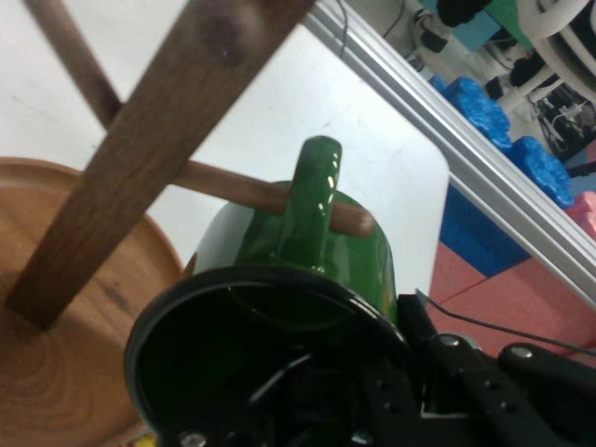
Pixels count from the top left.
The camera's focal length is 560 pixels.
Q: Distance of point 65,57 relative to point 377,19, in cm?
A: About 229.1 cm
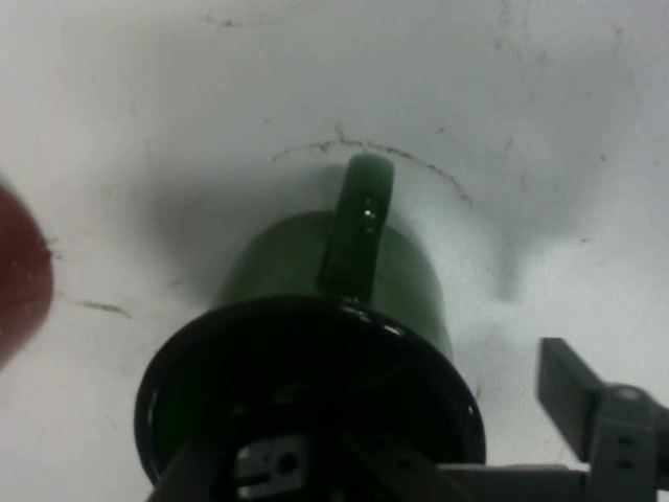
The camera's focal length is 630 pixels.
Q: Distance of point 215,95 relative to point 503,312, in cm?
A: About 13.1 cm
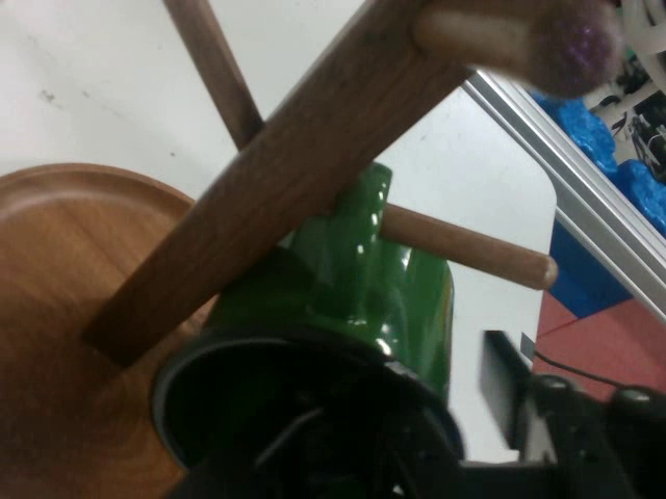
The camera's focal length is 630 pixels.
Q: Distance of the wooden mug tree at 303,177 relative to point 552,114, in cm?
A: About 76.6 cm
